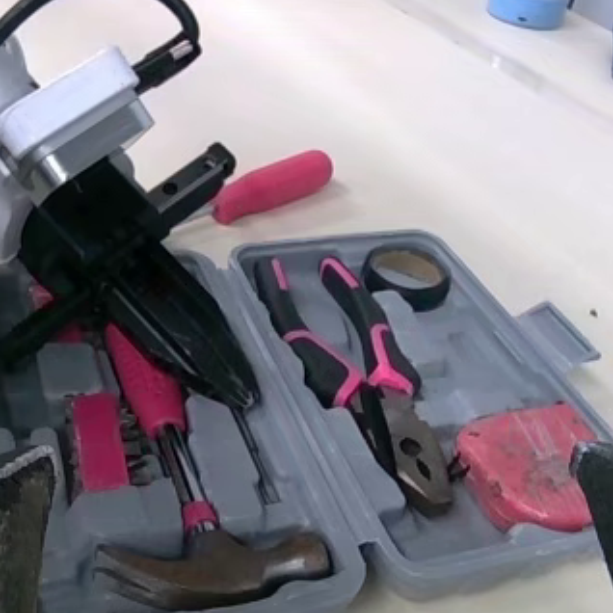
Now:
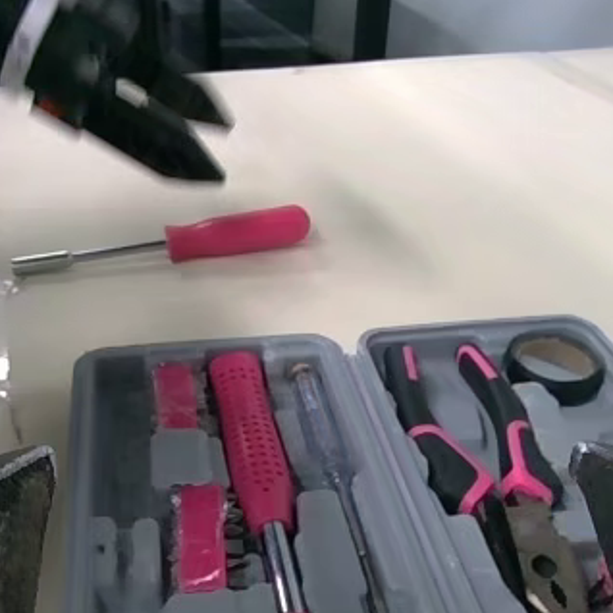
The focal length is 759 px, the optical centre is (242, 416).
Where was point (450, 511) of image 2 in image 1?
[326, 405]
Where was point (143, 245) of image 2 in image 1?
hidden
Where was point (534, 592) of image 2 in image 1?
[404, 469]
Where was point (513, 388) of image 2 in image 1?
[373, 296]
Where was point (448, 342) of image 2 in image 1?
[311, 255]
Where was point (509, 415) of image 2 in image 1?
[371, 319]
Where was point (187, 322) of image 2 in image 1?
hidden
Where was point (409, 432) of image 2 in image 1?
[284, 338]
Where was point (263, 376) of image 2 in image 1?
hidden
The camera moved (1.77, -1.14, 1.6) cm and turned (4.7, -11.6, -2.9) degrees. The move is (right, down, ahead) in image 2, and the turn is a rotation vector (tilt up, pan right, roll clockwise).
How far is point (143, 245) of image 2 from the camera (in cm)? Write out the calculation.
Match in image 1: hidden, so can't triangulate
Estimated depth ≈ 45.1 cm
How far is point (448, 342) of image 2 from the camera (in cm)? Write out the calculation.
Match in image 1: (311, 255)
Lens distortion: small
Corrected for the turn = (311, 255) rotated by (-4.7, 11.6, 2.9) degrees = (476, 322)
Shift in x = 476 - 448 = 28 px
Pixels from centre = 476 - 242 = 234 px
Depth = (focal length * move right - pixels from centre * move ahead) / shift = (759 * 1.77 - 234 * 1.6) / 28 = (1343.43 - 374.4) / 28 = 969.03 / 28 = 34.6 cm
